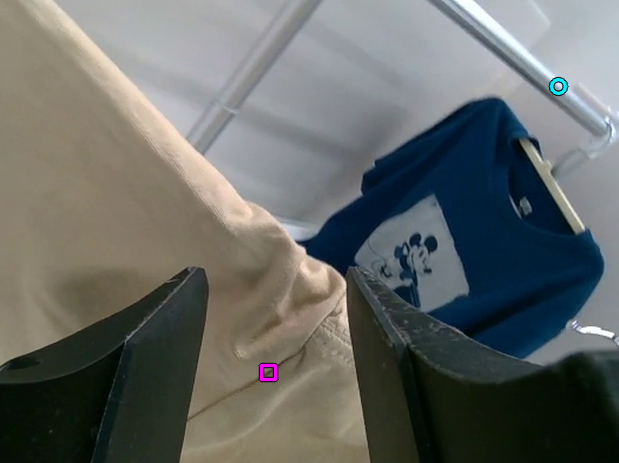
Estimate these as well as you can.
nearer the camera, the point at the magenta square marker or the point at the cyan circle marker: The point at the magenta square marker
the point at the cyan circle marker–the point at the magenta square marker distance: 47 cm
